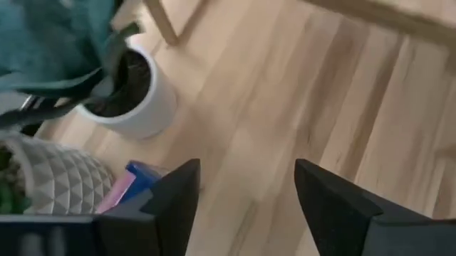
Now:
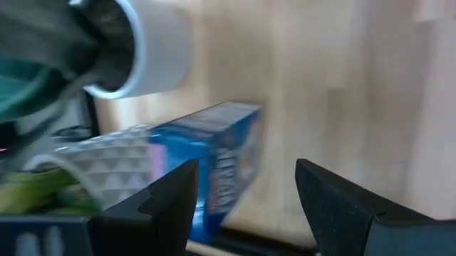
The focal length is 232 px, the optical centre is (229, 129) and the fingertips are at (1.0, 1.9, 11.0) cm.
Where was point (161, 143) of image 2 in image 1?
[133, 172]
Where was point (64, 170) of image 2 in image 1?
[11, 154]
